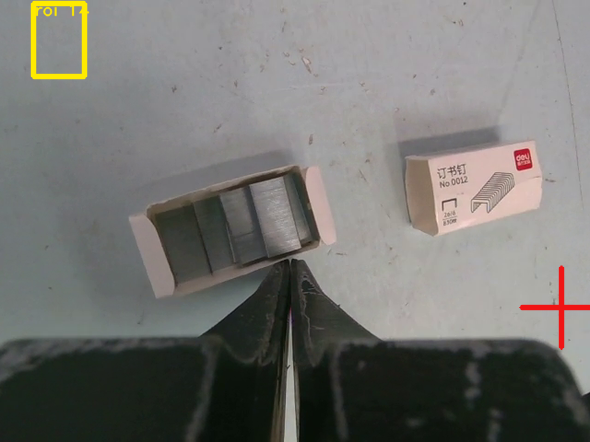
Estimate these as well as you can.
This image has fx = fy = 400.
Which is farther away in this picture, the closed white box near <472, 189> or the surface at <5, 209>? the closed white box near <472, 189>
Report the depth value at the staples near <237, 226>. 14 cm
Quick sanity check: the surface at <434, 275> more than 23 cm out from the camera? no
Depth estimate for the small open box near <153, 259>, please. 12 cm
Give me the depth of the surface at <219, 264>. 14 cm
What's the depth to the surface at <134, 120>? 14 cm
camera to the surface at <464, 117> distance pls 17 cm
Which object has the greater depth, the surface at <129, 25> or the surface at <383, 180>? the surface at <383, 180>
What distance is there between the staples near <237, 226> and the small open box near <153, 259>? 3 cm
